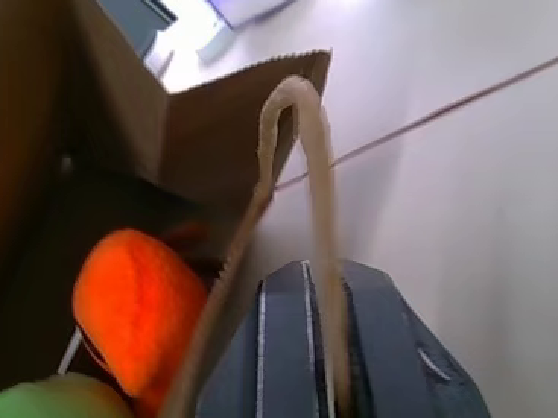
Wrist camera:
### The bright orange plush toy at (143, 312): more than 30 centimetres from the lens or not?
No

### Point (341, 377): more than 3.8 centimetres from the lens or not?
Yes

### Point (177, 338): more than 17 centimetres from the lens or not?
Yes

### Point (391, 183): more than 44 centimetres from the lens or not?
No

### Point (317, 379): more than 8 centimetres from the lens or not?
No

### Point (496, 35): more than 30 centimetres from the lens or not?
No

